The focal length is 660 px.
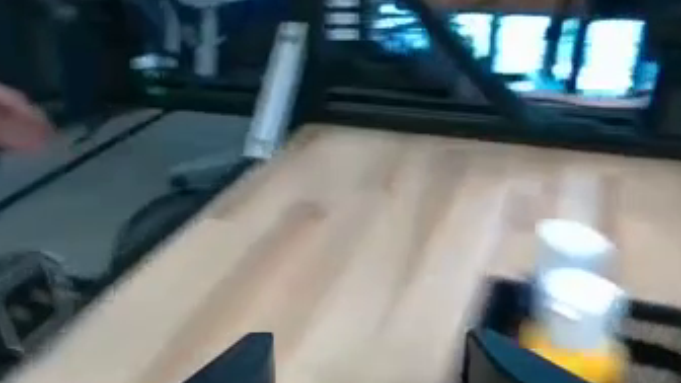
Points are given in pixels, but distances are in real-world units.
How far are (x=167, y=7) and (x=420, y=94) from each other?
1.068 feet

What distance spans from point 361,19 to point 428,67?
0.101 meters

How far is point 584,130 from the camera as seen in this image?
0.648 meters

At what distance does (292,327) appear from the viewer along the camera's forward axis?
0.395 meters

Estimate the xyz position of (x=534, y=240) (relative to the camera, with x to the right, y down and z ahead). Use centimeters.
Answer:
(14.4, 3.7, 49.4)

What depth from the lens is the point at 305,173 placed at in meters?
0.612

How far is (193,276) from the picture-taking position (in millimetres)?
448

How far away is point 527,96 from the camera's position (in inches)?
27.56

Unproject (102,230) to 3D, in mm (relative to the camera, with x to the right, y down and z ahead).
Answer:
(-855, 140, 2339)

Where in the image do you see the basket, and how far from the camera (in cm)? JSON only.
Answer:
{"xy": [651, 371], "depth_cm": 32.2}

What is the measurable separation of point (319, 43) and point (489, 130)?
0.639 ft

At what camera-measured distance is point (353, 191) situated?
573 mm

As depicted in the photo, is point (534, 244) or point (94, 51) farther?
point (94, 51)

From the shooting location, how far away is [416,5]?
680 mm

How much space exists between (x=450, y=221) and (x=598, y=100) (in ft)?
0.861

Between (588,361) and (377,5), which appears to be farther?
(377,5)

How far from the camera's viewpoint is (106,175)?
2.799m

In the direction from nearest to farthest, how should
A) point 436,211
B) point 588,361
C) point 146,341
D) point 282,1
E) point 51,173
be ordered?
1. point 588,361
2. point 146,341
3. point 436,211
4. point 282,1
5. point 51,173
